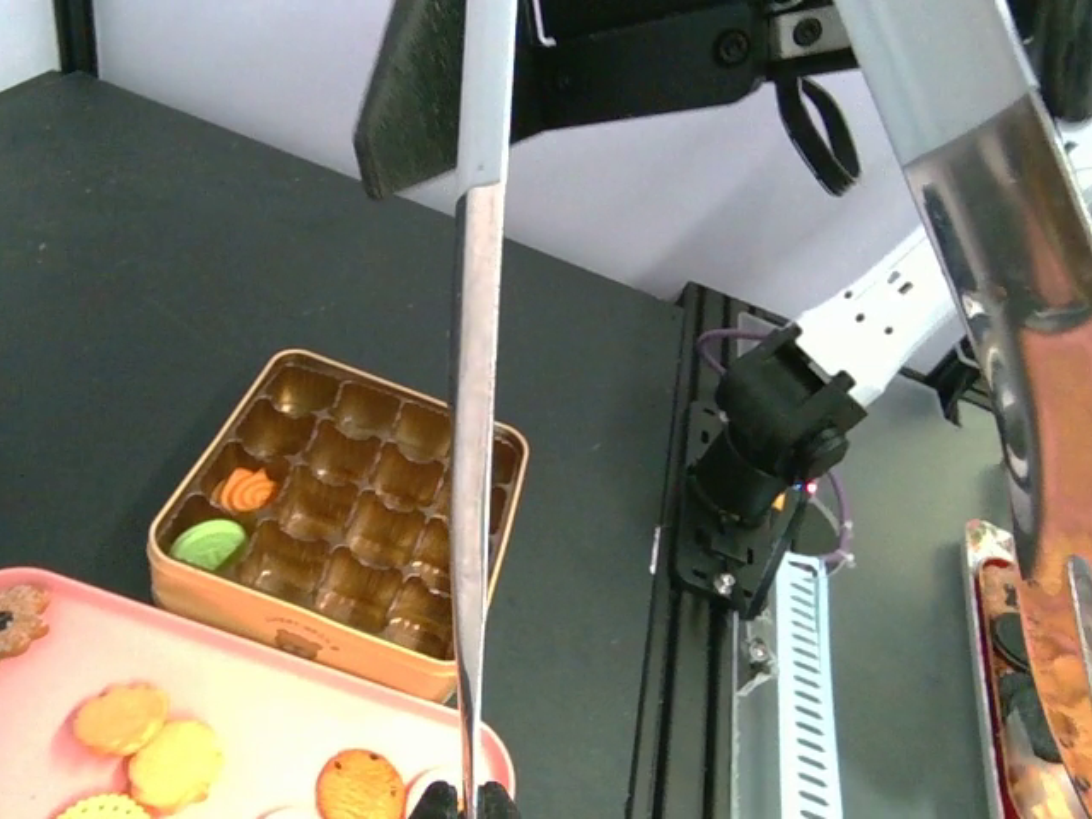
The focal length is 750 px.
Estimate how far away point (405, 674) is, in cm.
38.7
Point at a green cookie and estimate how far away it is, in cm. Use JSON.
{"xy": [207, 545], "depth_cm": 39.8}
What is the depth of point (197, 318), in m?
0.577
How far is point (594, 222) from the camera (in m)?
0.803
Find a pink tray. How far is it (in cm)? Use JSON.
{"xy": [292, 712], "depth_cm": 38.7}
